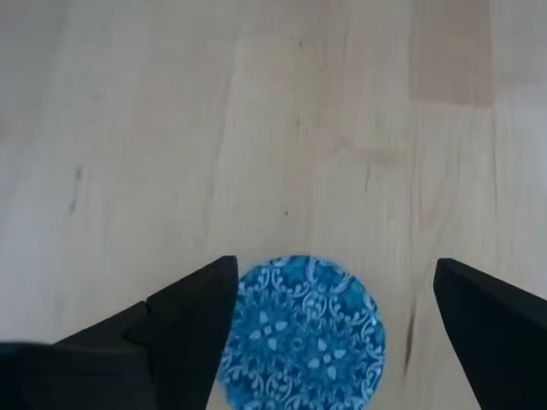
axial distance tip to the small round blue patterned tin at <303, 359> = 8 mm
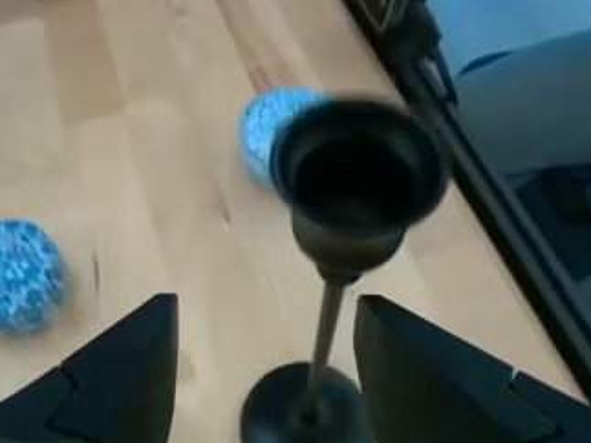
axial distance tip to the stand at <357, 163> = 22 mm
